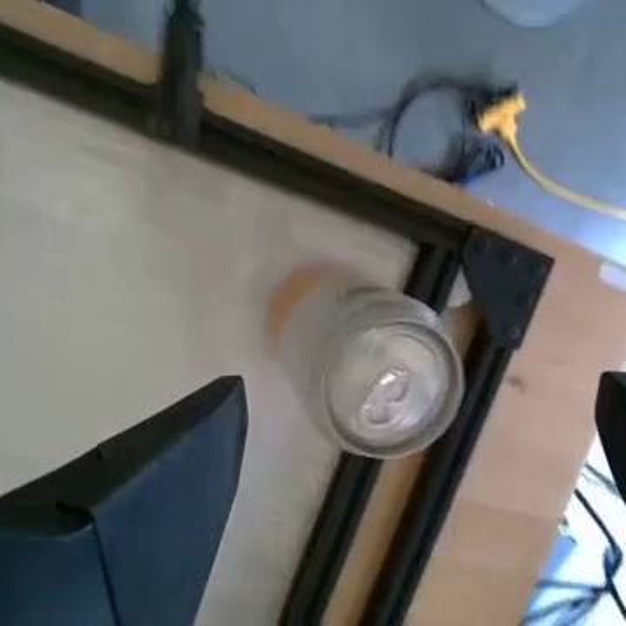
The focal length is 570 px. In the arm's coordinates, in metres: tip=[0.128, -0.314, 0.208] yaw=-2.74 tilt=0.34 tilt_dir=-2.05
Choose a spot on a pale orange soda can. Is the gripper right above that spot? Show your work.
Pale orange soda can: at (379, 369)
Where the gripper would land: (332, 323)
Offset right in the picture ≈ 0.015 m
Offset up in the picture ≈ -0.016 m
Picture right, in the arm's axes = (cos(yaw), sin(yaw)) = (cos(-2.74), sin(-2.74)) = (-0.920, -0.391)
Picture up, in the arm's axes = (-sin(yaw), cos(yaw)) = (0.391, -0.920)
Move = offset right × picture right + offset up × picture up = 0.015 × (-0.920, -0.391) + (-0.016) × (0.391, -0.920) = (-0.020, 0.009) m
Goal = tip + move = (0.128, -0.314) + (-0.020, 0.009) = (0.108, -0.305) m
Distance to move = √((-0.020)² + 0.009²) = 0.022 m
Lined up (within 0.02 m)? 0.022 ≥ 0.02, so no
